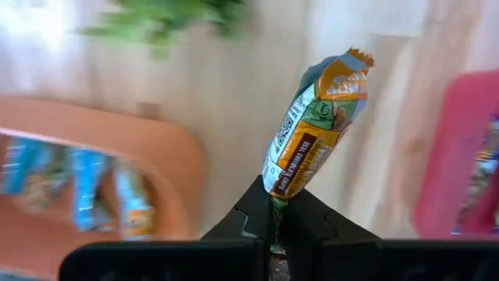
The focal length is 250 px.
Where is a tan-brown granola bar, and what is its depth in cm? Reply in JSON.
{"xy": [316, 128], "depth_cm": 7.1}
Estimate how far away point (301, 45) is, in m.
0.23
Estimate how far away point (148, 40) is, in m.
0.24
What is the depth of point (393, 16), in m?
0.21
